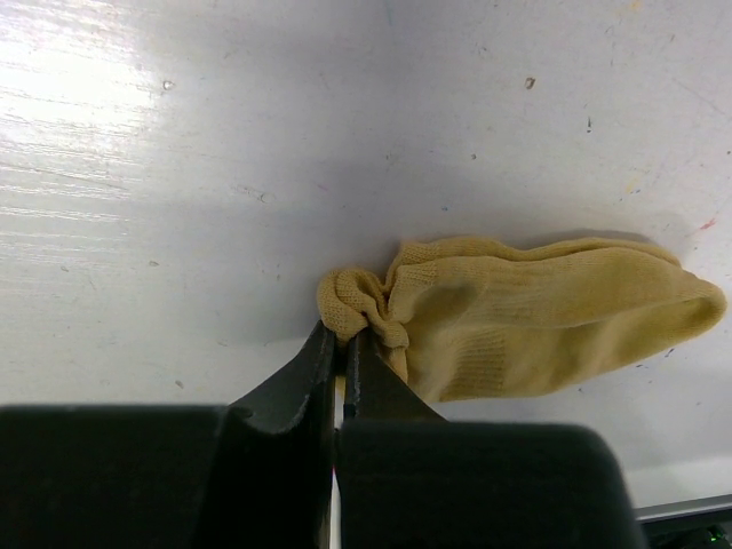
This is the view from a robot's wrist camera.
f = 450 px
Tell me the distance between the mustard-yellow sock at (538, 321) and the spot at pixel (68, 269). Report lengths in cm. About 14.5 centimetres apart.
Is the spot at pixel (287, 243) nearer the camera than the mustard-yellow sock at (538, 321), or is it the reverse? The spot at pixel (287, 243) is in front.
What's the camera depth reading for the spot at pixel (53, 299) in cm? It's about 12.3 centimetres away.
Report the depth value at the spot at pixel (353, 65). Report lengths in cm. About 10.4 centimetres.
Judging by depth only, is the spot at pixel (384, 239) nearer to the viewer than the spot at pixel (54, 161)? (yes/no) no
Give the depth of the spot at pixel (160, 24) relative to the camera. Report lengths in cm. The depth is 9.1 centimetres.
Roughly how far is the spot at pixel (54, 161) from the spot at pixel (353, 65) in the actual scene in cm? My estimate is 7.3 centimetres.
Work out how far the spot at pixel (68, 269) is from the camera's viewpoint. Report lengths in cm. The spot at pixel (68, 269) sits about 11.9 centimetres away.
